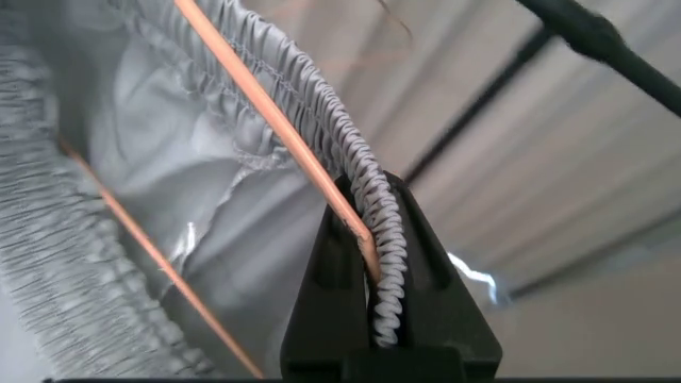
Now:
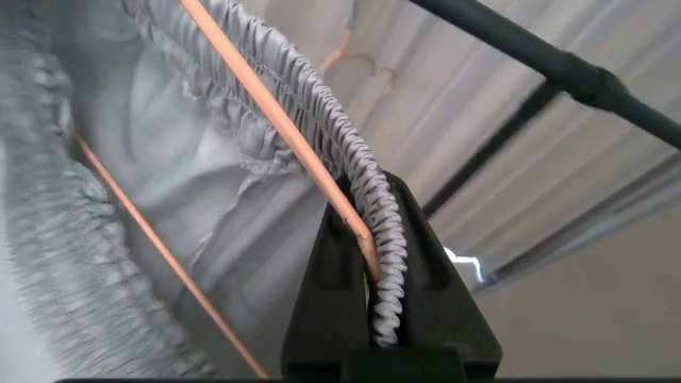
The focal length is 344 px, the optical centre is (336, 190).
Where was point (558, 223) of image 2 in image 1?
[584, 251]
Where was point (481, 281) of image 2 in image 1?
[495, 301]
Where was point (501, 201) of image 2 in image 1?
[525, 216]
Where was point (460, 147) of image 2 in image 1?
[487, 151]
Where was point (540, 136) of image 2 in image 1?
[572, 150]
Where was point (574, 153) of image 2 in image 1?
[608, 174]
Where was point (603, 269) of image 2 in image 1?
[626, 299]
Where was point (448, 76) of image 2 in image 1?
[483, 74]
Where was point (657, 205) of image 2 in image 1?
out of view
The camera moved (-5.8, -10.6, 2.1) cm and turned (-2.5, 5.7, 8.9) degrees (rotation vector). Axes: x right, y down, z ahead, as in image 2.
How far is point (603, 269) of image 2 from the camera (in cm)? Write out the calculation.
In image 1: (626, 299)
Lens distortion: too large to triangulate
Depth ≈ 110.4 cm
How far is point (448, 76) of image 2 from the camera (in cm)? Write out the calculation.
In image 1: (483, 74)
Lens distortion: small
Without the rotation = (483, 74) rotated by (2.5, -5.7, -8.9) degrees = (426, 43)
Parallax in y = 43 − 76 = -33 px
Pixels from centre = 43 − 190 = -147 px
Depth = (focal length × move down − pixels from centre × move ahead) / parallax = (344 × (-10.6) − (-147) × 2.1) / (-33) = (-3646.4 − (-308.7)) / (-33) = -3337.7 / (-33) = 101.1 cm
